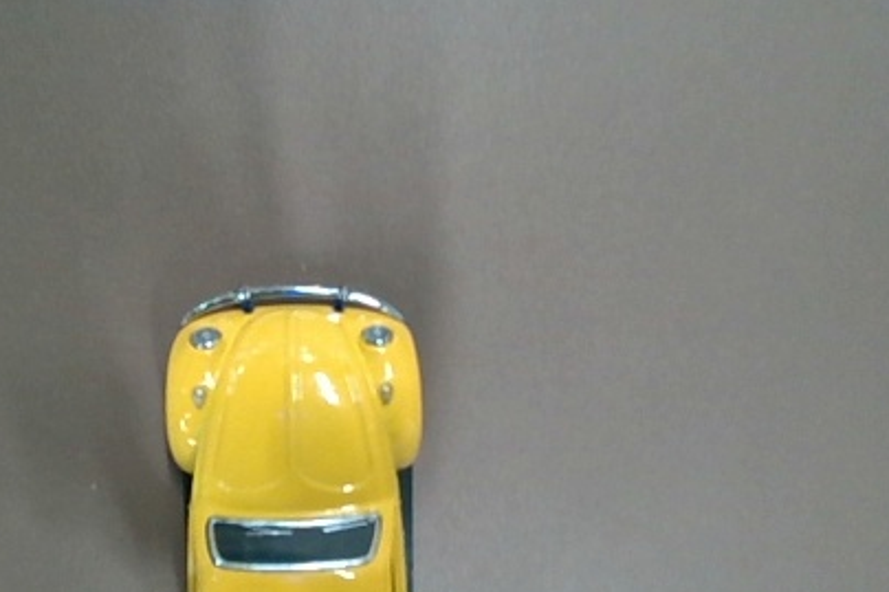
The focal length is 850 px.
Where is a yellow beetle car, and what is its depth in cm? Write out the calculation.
Location: (291, 381)
Opposite edges: (188, 560), (408, 560)
Size in pixels = 408 - 188 = 220 px
True size ≈ 3.9 cm
Depth = focal length · true size / size in pixels = 850 · 3.9 / 220 = 15.1 cm
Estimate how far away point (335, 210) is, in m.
0.167
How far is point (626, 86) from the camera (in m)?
0.167
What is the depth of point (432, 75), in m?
0.164
